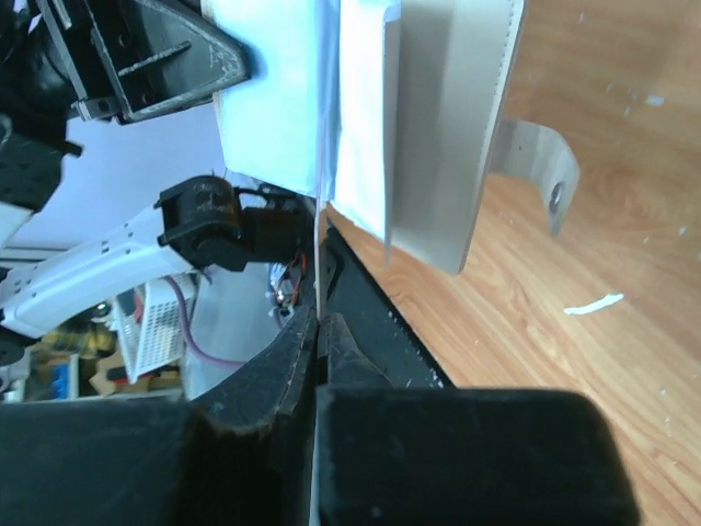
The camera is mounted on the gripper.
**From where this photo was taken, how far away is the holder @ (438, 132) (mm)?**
170mm

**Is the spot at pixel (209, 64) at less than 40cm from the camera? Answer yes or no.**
Yes

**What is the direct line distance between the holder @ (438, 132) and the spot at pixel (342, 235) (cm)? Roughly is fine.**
31cm

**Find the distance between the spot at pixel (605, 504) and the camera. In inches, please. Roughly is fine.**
1in

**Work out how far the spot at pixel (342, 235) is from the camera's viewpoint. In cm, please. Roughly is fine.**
48cm

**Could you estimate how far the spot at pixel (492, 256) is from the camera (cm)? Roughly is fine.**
31cm

